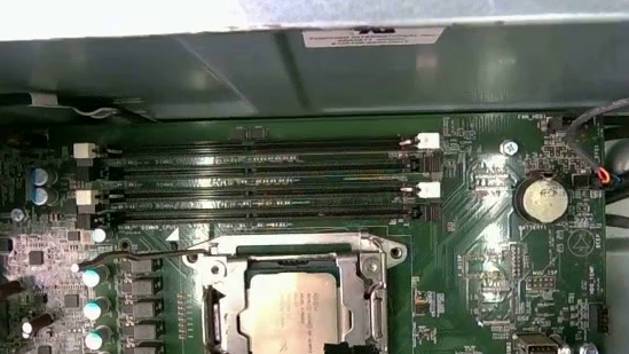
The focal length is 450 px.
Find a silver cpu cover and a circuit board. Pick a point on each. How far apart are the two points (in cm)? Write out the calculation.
Silver cpu cover: pixel (274, 317), depth: about 20.2 cm
Circuit board: pixel (498, 278), depth: about 20.7 cm
Offset across the image: about 10.4 cm
Depth offset = 20.7 - 20.2 = 0.5 cm
Distance = sqrt(offset across the image^2 + depth offset^2) = sqrt(10.4^2 + 0.5^2) = 10.4 cm
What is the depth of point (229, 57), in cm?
11.2
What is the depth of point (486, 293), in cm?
20.8
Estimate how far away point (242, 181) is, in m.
0.21
